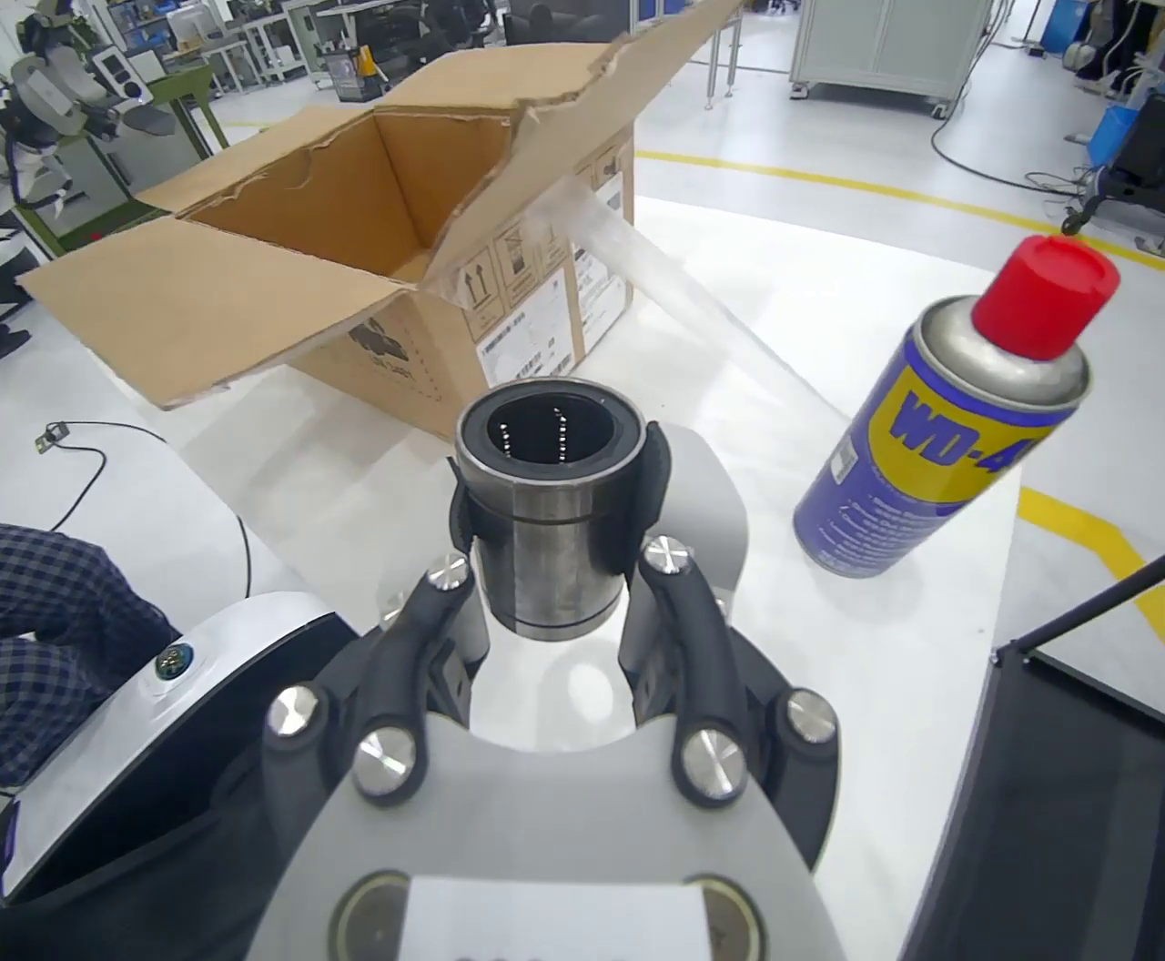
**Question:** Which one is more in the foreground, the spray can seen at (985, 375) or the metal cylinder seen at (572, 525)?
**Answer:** The metal cylinder

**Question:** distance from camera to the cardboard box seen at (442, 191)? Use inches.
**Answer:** 18.4 inches

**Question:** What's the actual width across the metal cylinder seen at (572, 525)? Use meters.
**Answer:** 0.038 meters

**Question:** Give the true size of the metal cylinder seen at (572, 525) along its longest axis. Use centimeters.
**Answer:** 7.6 centimeters

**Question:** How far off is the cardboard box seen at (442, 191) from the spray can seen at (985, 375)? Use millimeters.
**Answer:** 506 millimeters

